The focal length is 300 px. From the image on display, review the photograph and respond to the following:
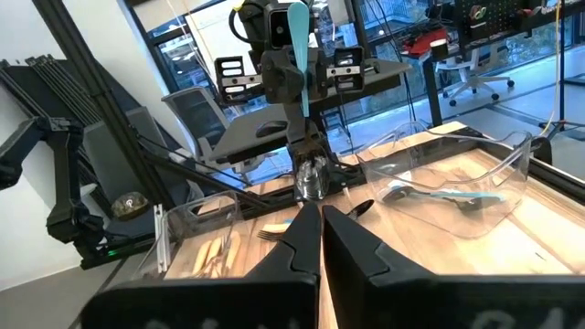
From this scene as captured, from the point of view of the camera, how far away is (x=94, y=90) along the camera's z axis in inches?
23.27

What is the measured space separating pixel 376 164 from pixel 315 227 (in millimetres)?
639

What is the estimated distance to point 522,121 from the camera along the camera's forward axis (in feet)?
8.067

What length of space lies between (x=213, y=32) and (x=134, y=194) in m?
2.027

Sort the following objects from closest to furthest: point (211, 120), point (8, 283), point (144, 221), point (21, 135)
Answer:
point (21, 135), point (144, 221), point (211, 120), point (8, 283)

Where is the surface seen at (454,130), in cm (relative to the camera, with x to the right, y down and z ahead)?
(39.2, -8.6, 73.9)

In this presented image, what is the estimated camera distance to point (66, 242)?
711 millimetres

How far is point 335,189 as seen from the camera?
2.248 feet

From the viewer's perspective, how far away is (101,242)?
778 mm

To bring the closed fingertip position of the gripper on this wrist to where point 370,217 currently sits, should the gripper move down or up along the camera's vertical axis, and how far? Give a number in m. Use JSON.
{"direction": "down", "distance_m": 0.083}

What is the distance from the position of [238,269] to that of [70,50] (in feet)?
1.723

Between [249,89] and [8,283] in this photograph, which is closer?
[249,89]

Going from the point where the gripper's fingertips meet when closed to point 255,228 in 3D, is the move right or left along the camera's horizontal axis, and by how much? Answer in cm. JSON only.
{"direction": "left", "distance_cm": 10.6}

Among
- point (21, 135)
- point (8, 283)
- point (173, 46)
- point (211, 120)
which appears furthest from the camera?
point (173, 46)

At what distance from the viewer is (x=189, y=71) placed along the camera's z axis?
3.554 m

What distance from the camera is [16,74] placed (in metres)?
2.353

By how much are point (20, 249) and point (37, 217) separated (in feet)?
1.201

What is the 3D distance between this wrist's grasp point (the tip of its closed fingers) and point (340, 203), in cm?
54.3

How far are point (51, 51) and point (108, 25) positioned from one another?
0.595 meters

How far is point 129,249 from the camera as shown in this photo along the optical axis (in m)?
0.761

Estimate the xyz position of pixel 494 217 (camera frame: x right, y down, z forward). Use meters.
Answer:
(0.301, 0.081, 0.452)

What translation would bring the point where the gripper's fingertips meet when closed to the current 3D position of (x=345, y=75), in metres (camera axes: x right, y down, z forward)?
(0.050, -0.135, 0.278)

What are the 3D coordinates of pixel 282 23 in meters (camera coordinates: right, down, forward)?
(-0.019, -0.175, 0.366)

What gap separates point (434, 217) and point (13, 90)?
311.1 cm

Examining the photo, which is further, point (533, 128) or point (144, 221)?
point (533, 128)

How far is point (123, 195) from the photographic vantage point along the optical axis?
1.935m

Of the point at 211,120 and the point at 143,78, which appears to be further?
the point at 143,78
